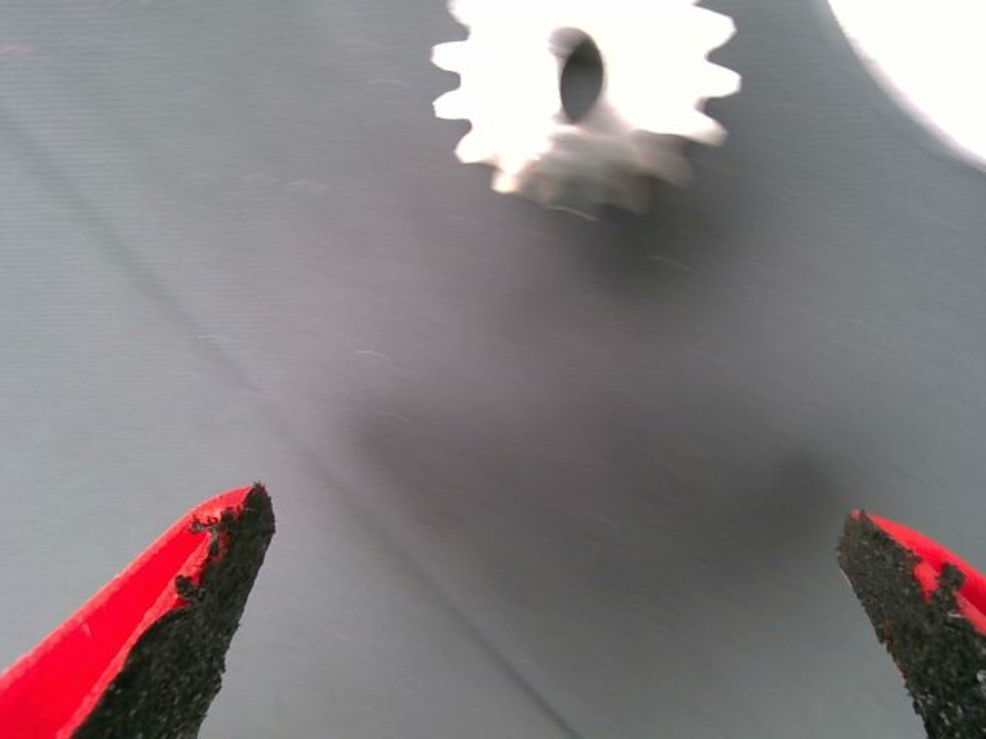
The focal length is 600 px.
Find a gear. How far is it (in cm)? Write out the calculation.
Location: (601, 157)
Endpoints: (435, 108), (698, 108)
Size in pixels = 698 - 435 = 263 px
Physical size ≈ 5.0 cm
Distance from the camera = focal length × physical size / size in pixels = 600 × 5.0 / 263 = 11.4 cm
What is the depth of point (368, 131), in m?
0.12
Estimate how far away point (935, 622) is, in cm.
7.4
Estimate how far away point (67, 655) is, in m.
0.06
